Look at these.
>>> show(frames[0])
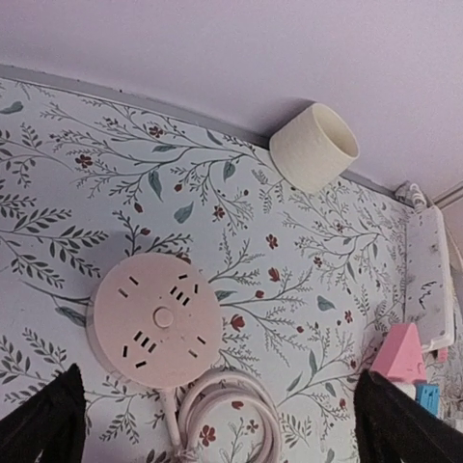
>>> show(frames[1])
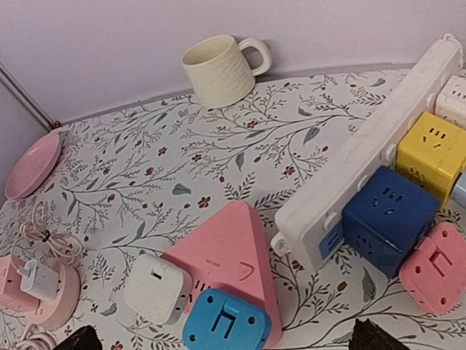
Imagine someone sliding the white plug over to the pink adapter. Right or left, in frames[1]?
right
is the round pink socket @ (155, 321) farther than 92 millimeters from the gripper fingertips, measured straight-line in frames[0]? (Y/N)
Y
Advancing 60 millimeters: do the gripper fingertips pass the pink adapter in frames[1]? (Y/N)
N
